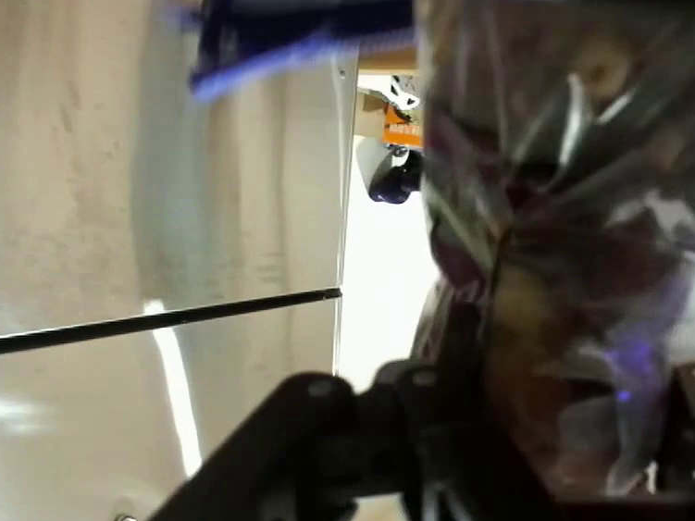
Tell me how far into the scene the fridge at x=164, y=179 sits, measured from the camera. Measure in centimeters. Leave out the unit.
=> 98.6
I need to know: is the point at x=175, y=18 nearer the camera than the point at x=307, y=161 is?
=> Yes.
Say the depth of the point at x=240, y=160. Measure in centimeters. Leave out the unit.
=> 107.8
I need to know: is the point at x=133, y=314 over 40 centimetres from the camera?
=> Yes.
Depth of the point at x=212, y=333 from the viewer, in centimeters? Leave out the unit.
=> 111.3
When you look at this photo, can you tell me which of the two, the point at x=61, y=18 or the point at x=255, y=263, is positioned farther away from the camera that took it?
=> point at x=255, y=263
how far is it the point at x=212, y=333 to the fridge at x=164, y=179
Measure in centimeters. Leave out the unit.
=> 26.6
